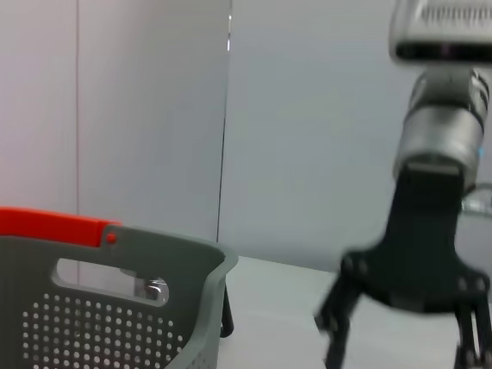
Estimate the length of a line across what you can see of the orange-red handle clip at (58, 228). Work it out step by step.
Actual size ~ 2.4 cm
Endpoints: (57, 242), (60, 213)
Size in pixels = sqrt((60 - 57)**2 + (242 - 213)**2) = 29 px
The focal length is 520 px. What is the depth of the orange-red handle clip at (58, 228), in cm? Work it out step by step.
Depth = focal length * actual size / size in pixels = 520 * 2.4 / 29 = 43.0 cm
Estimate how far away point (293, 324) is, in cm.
70.3
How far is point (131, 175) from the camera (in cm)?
71.7
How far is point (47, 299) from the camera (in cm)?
45.9
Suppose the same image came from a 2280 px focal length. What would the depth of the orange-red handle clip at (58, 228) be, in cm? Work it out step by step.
Depth = focal length * actual size / size in pixels = 2280 * 2.4 / 29 = 188.7 cm
